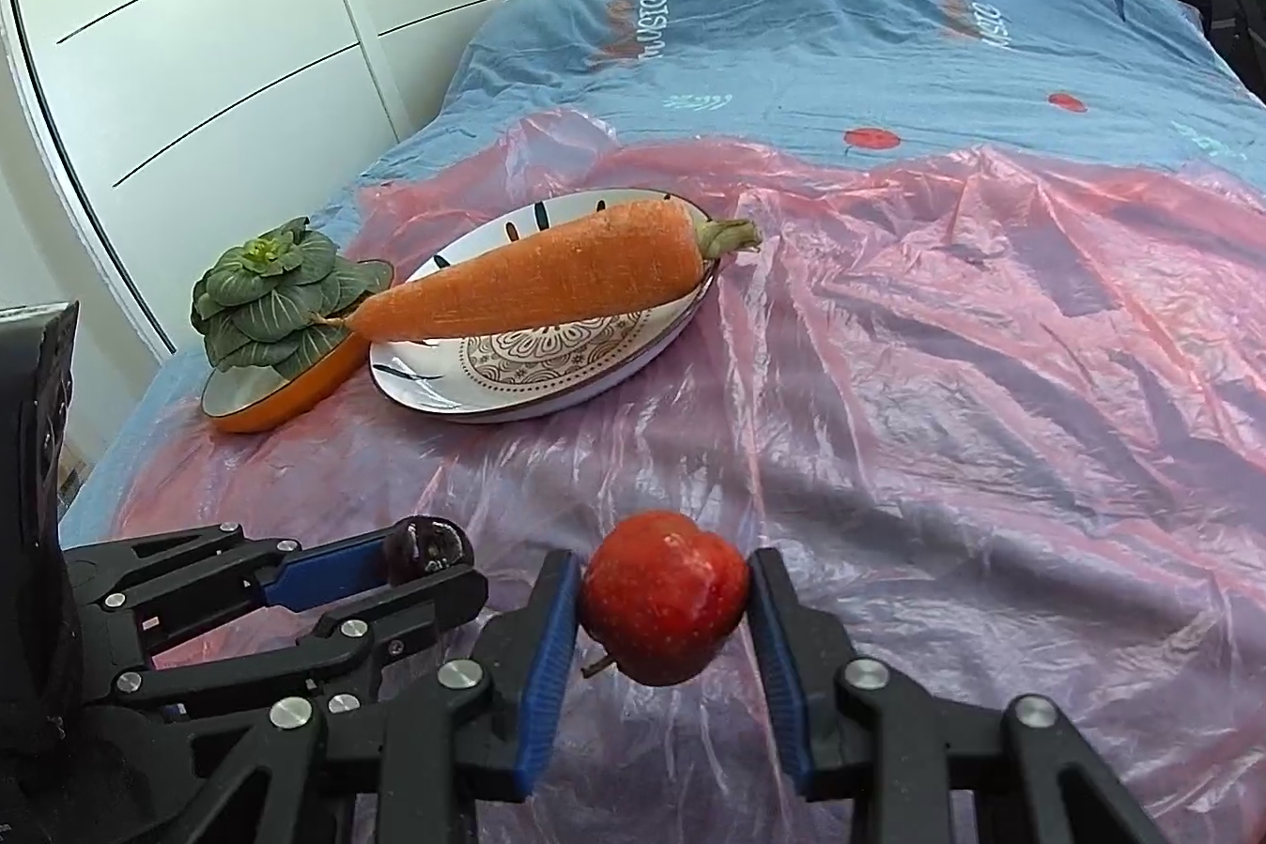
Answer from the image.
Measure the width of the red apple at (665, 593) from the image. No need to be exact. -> Around 31 millimetres, I'd say.
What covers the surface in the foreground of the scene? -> It is covered by a thin, translucent pink plastic sheet.
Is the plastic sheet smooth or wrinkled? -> The plastic sheet is wrinkled.
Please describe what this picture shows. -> Two black grippers with blue pads each hold an item, one a red fruit and the other a dark, shiny round object, in front of a carrot on a patterned plate and a leafy green vegetable in an orange dish.
